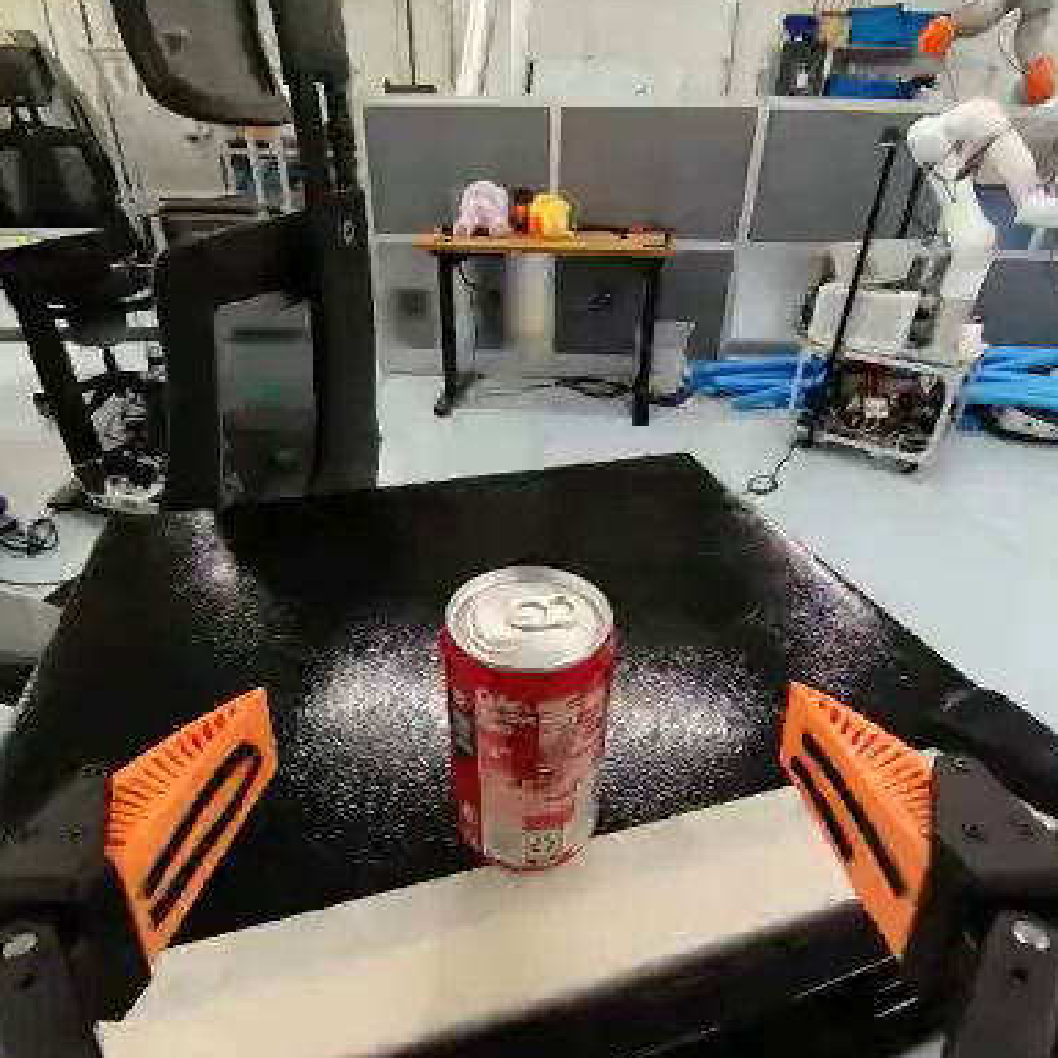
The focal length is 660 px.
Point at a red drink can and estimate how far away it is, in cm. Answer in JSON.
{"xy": [526, 729], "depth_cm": 20.9}
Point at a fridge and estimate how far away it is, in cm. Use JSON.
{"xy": [391, 564], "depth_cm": 43.4}
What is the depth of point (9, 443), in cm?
261.0
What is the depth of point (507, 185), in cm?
286.2
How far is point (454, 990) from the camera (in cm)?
21.4
